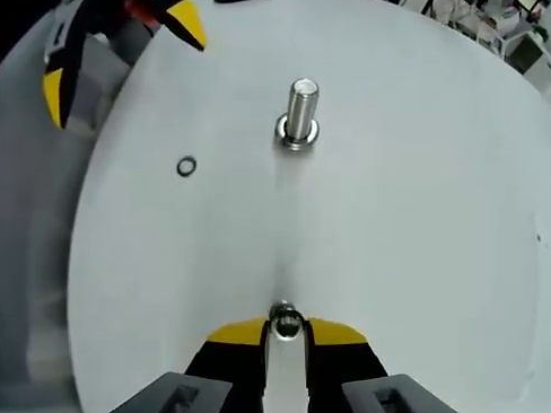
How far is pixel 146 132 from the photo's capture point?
0.203 metres

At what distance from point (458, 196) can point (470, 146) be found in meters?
0.082

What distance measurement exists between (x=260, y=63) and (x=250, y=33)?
0.072 meters

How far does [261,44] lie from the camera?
241 mm

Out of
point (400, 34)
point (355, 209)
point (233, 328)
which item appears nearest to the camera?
point (233, 328)

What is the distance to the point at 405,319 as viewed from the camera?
0.522 ft

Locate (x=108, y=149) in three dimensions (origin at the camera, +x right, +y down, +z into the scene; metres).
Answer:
(-0.170, -0.060, 0.198)

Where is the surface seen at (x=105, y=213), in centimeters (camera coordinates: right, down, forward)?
(-15.5, 0.5, 17.9)

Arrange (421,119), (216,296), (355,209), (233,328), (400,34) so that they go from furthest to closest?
(400,34)
(421,119)
(355,209)
(216,296)
(233,328)

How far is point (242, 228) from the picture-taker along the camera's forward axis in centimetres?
17.8

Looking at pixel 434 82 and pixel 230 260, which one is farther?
pixel 434 82

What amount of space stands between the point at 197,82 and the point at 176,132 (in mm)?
66

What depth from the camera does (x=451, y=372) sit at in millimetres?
141

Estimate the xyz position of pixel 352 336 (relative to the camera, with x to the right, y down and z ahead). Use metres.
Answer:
(0.031, 0.052, 0.082)

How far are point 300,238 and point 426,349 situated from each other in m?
0.152

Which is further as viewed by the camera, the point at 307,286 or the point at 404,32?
the point at 404,32

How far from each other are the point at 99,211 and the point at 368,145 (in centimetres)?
25.6

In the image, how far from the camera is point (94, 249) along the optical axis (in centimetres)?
17.0

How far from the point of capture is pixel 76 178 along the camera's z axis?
201 mm

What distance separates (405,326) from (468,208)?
13.7 cm

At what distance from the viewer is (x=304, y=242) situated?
6.94 inches

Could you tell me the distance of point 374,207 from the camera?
185 millimetres

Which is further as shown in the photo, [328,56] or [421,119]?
[328,56]
